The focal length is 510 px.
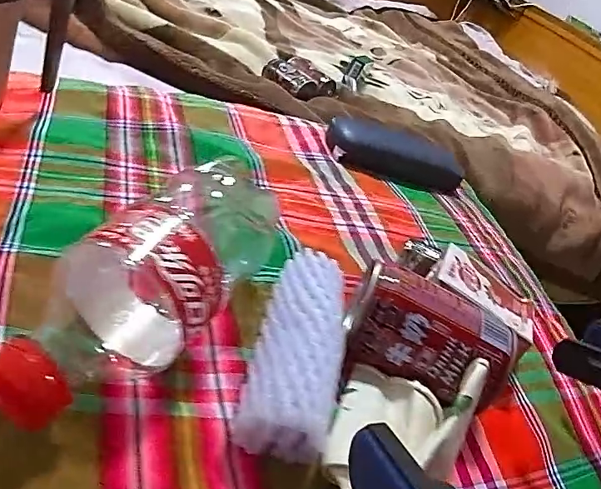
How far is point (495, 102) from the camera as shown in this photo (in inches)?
53.00

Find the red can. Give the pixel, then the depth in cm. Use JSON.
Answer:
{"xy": [428, 341], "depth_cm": 23.1}

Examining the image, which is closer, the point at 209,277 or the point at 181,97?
the point at 209,277

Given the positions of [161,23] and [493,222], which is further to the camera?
[161,23]

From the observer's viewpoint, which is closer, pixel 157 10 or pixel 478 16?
pixel 157 10

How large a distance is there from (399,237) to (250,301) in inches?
6.26

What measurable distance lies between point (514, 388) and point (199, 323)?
0.689ft

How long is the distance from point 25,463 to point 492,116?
1.32 metres

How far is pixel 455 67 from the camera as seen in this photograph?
1566mm

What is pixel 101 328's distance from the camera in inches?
6.55

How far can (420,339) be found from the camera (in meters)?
0.23

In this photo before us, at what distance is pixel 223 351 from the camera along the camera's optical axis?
0.741 ft

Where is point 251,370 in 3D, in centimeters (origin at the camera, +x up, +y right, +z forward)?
(-4.9, -1.8, 19.8)

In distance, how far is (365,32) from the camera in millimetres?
1569

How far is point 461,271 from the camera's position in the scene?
29.9 centimetres

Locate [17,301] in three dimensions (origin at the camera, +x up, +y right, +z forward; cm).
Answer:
(-2.4, -12.2, 19.6)

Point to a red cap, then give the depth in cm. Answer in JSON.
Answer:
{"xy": [29, 382], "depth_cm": 13.9}

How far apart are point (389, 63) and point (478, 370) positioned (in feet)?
3.96

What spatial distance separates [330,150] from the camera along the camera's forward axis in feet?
1.50
